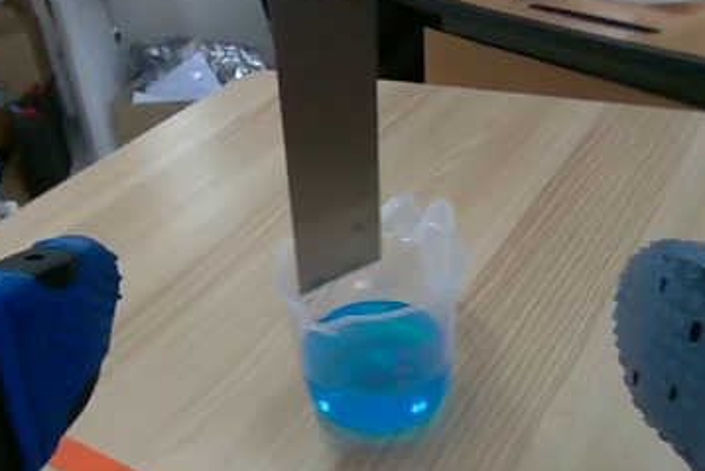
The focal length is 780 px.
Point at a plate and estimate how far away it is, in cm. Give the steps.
Position in the image: (325, 115)
Edge pixels: (280, 111), (376, 100)
Apparent size = √((376 - 280)² + (111 - 100)²) = 97 px
Real size ≈ 3.9 cm
Distance from the camera = focal length · real size / apparent size = 780 · 3.9 / 97 = 31.4 cm
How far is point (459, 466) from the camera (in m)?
0.38
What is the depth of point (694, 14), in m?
0.82
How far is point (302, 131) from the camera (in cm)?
30.1
